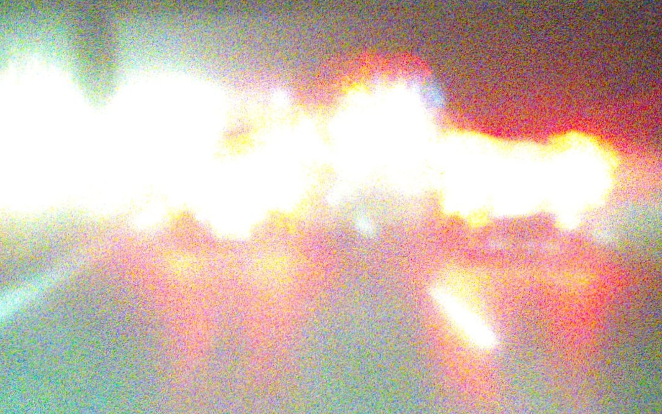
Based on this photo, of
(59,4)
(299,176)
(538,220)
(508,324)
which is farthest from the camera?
(59,4)

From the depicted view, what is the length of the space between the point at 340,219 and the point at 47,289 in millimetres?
7930

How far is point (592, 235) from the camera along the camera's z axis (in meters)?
25.1

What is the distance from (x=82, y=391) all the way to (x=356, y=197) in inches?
618

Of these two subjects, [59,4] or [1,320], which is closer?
[1,320]

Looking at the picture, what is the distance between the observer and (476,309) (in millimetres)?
18375

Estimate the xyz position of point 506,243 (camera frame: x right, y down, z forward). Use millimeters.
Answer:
(2061, 421, 25079)

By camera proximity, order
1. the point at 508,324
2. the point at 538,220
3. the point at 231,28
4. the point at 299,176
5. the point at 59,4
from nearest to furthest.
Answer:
the point at 508,324 → the point at 231,28 → the point at 538,220 → the point at 299,176 → the point at 59,4

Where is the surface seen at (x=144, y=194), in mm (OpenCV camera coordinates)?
(-2440, -162, 27769)

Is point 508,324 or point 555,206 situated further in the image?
point 555,206

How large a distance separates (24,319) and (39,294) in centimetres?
205

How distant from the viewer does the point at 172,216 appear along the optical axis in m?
27.7

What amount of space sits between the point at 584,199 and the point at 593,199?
11 cm

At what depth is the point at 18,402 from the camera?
1199 cm

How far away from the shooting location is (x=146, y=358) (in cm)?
1427

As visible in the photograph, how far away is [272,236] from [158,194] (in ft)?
5.20

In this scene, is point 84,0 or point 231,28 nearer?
point 231,28

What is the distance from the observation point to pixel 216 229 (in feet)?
91.0

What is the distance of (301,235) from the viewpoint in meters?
27.7

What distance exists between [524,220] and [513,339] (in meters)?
9.20

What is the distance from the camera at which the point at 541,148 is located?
25100mm

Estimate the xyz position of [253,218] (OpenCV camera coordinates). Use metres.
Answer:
(-1.00, 0.15, 27.60)

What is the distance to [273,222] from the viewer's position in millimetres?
27634
